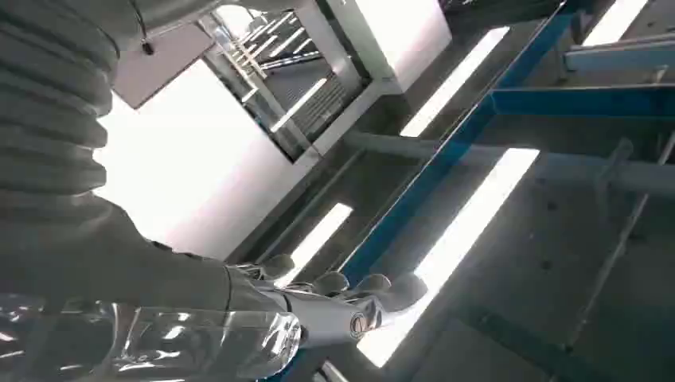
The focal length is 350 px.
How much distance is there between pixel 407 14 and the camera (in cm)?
348.2

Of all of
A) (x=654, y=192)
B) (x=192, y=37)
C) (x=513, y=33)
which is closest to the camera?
(x=192, y=37)

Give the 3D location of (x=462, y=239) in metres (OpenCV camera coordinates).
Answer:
(0.661, 0.245, 1.831)

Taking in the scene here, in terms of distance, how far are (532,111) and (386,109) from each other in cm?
167.8

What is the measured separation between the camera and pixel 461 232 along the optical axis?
186.0cm

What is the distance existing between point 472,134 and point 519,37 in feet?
4.305

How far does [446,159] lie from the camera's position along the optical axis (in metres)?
2.326

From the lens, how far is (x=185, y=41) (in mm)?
1012

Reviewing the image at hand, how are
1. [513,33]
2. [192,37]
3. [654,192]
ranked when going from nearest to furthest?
[192,37] < [654,192] < [513,33]

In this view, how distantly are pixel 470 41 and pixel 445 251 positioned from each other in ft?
9.267

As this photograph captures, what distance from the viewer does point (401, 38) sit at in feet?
11.532

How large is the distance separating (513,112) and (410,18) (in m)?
1.739

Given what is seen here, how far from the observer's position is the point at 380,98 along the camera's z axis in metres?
3.909

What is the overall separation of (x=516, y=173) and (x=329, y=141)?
2.052 metres

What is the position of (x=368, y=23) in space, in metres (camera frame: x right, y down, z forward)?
(0.292, -1.628, 3.259)

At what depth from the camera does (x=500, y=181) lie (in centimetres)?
196.3

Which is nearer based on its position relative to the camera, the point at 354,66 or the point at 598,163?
the point at 598,163

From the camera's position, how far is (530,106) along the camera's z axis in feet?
7.454

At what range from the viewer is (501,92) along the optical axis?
7.776ft

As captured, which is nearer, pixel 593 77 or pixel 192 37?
pixel 192 37

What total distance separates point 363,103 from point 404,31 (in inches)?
32.99

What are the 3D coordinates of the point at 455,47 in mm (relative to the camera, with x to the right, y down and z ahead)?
(1294, -1620, 3766)

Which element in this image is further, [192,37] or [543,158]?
[543,158]
